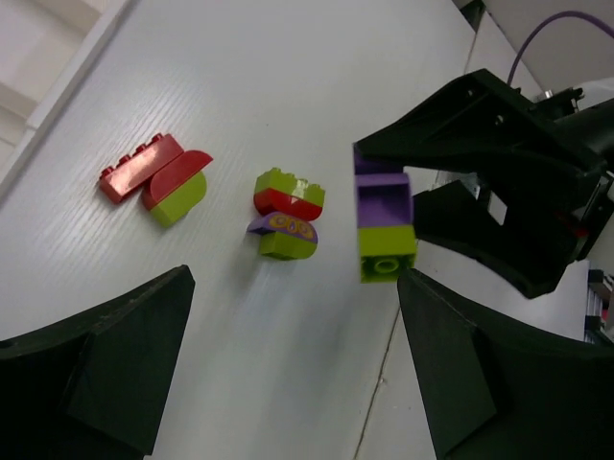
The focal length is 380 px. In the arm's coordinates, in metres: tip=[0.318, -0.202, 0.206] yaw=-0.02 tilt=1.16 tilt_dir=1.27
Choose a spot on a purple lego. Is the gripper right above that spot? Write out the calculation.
Purple lego: at (382, 194)
Where the gripper would land: (176, 294)
Gap right in the image: about 0.079 m
Gap up in the image: about 0.054 m
Image right, in the arm's axes = (cos(yaw), sin(yaw)) = (cos(-0.02), sin(-0.02)) = (1.000, -0.020)
Image up, in the arm's axes = (-sin(yaw), cos(yaw)) = (0.020, 1.000)
Move = gap right * image right + gap up * image up = 0.079 * (1.000, -0.020) + 0.054 * (0.020, 1.000) = (0.080, 0.052) m
Goal = tip + move = (0.318, -0.202) + (0.080, 0.052) = (0.398, -0.150) m
Distance to move = sqrt(0.080^2 + 0.052^2) = 0.095 m
Lined up (within 0.02 m)? 0.095 >= 0.02, so no
